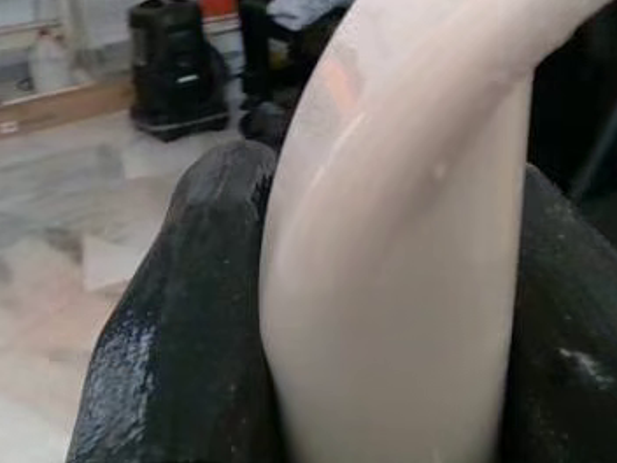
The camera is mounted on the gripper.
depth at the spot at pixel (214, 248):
6.7cm
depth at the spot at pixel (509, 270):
6.1cm
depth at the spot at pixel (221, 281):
6.4cm
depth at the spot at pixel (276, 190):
6.2cm
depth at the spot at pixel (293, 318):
5.9cm
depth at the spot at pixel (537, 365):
6.3cm
